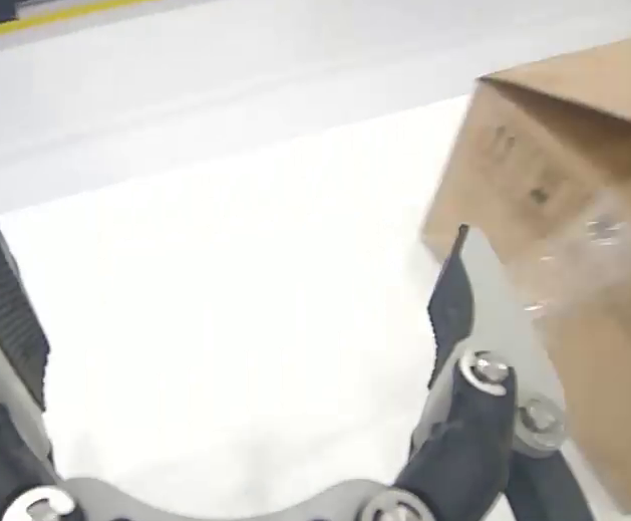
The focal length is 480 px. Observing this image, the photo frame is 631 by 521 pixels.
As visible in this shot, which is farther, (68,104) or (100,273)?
(68,104)

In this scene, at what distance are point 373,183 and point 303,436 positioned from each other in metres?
0.244

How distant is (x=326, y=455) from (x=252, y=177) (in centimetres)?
25.6

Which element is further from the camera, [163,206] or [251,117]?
[251,117]

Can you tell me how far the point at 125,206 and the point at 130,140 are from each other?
43.18 inches

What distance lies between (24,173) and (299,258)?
1238 millimetres

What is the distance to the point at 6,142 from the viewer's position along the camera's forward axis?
1.350 m

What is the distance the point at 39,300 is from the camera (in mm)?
370

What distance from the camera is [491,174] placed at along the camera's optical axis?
337 millimetres

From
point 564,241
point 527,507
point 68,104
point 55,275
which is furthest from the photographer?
point 68,104

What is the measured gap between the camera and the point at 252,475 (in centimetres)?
32.2

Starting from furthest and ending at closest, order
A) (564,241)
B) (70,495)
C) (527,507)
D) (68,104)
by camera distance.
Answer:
(68,104) → (564,241) → (527,507) → (70,495)

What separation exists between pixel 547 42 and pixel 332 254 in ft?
6.126

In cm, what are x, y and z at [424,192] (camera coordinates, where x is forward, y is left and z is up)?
(47.1, -10.1, 6.4)

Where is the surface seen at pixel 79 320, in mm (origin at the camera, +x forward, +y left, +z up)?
(365, 187, -51)

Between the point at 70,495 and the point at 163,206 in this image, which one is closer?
the point at 70,495

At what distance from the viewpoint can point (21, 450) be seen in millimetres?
68

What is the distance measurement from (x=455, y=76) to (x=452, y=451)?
181.7 cm

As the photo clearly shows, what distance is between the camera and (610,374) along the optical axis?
0.988 feet

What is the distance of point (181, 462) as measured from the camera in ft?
1.049

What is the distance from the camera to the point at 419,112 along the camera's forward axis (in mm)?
539

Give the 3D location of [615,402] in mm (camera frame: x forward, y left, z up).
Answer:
(304, -166, -78)

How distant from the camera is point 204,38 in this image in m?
1.765
